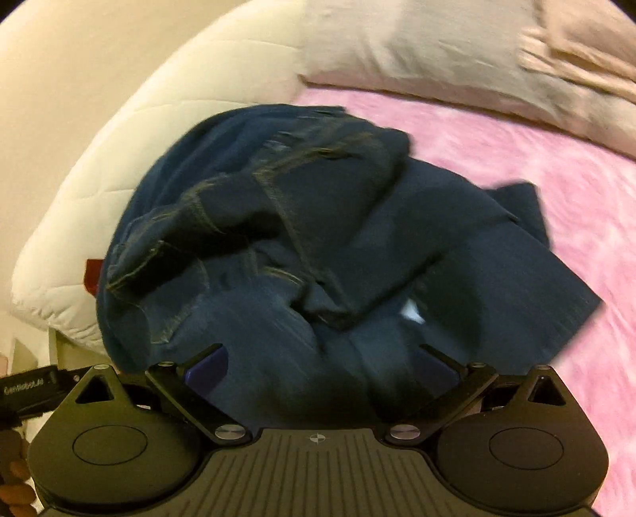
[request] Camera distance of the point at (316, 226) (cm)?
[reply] roughly 25.1 centimeters
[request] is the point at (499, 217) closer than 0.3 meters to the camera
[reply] yep
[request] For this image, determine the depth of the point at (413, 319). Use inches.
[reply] roughly 9.6 inches
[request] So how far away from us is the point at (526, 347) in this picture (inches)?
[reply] roughly 7.0 inches
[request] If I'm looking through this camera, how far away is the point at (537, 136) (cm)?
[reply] roughly 30.0 centimeters
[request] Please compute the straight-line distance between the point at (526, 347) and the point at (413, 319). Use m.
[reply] roughly 0.101 meters
